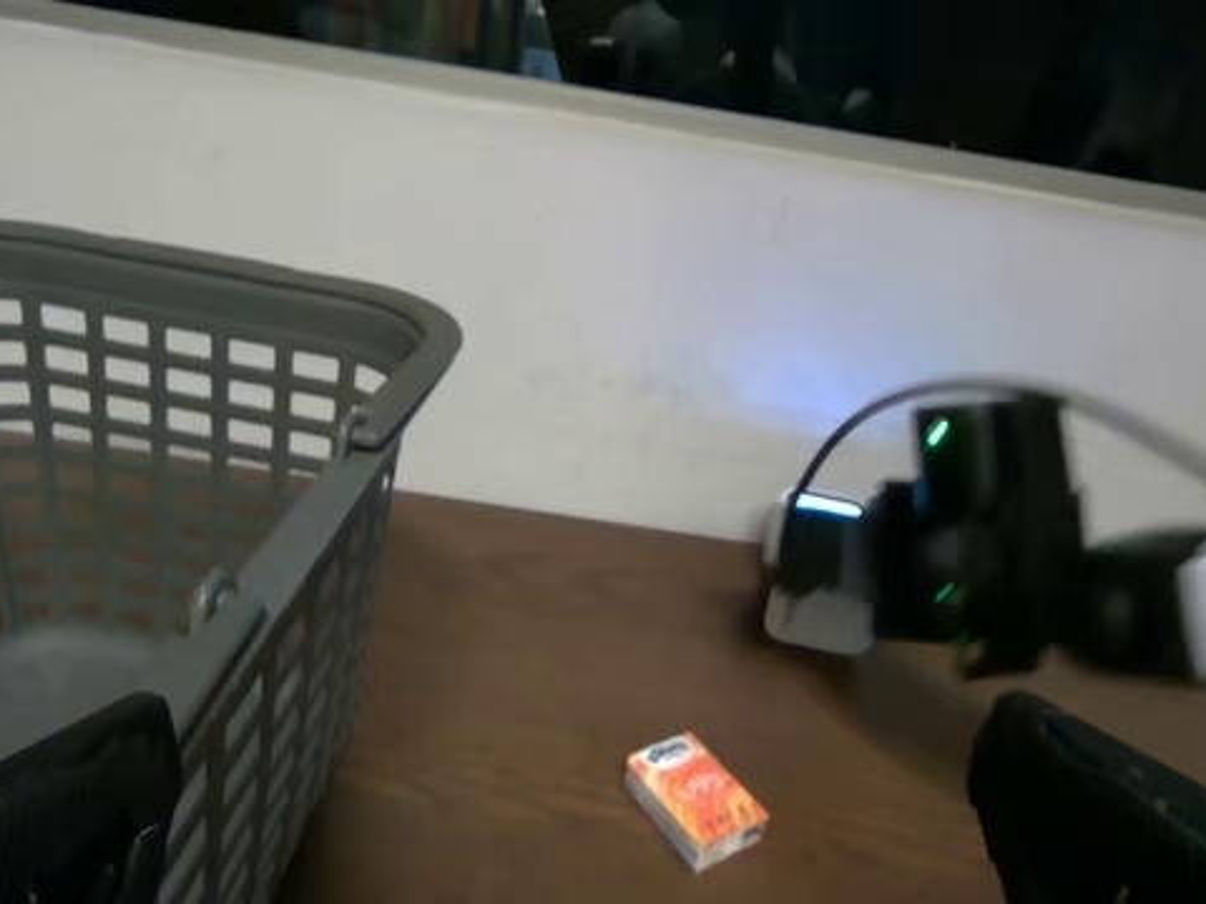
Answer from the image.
The real width of the orange packet is roughly 7.7 cm.
From the viewpoint of this photo, the basket is 45.0 cm away.
